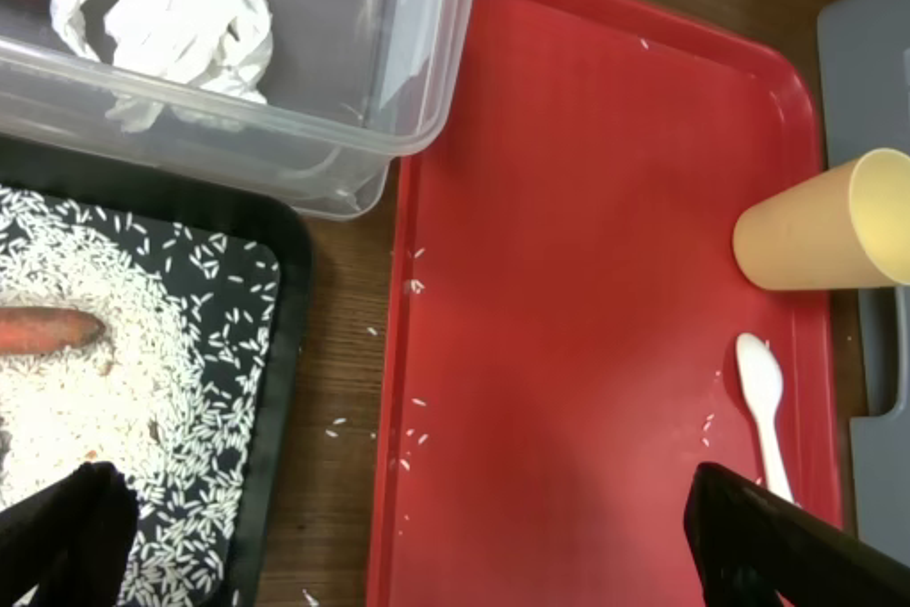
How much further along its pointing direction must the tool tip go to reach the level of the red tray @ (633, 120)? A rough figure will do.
around 303 mm
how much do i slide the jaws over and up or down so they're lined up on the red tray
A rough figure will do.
141 mm right, 8 mm up
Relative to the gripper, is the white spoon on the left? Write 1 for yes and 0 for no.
0
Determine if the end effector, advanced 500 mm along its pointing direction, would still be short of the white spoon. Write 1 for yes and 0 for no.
0
